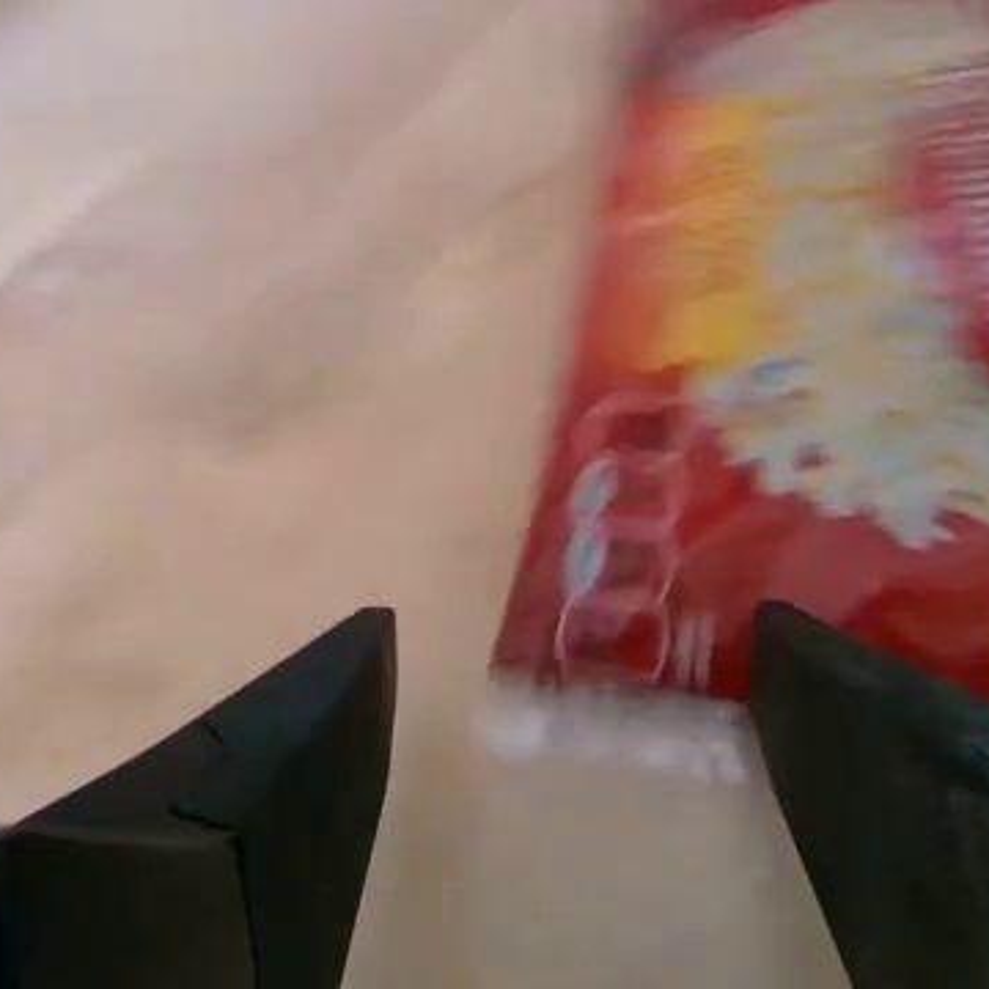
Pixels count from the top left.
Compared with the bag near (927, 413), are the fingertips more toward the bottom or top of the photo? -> Bottom.
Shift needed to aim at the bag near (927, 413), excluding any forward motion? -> Right: 47 mm, up: 26 mm.
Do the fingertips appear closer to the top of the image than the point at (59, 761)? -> Yes.
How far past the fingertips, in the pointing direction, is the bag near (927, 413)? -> 19 mm.
